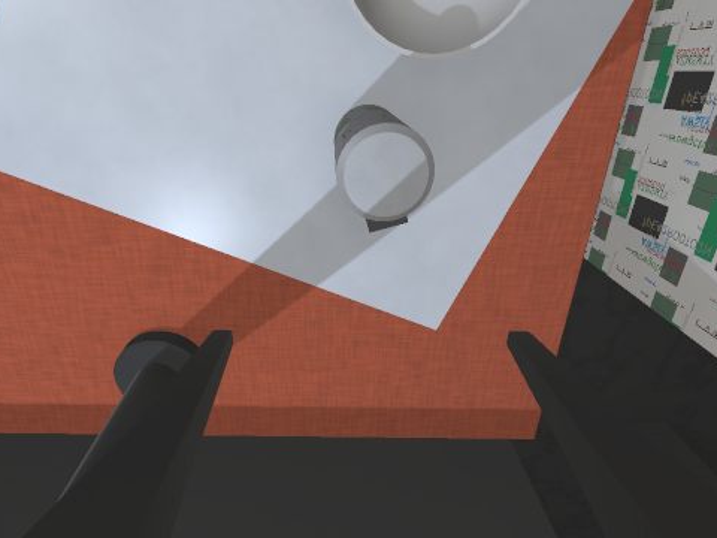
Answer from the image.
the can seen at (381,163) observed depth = 233 millimetres
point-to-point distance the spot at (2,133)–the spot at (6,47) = 66 millimetres
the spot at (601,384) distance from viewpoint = 1568 millimetres
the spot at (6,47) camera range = 311 millimetres
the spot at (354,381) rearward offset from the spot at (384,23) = 152 millimetres
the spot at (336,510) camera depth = 484 millimetres
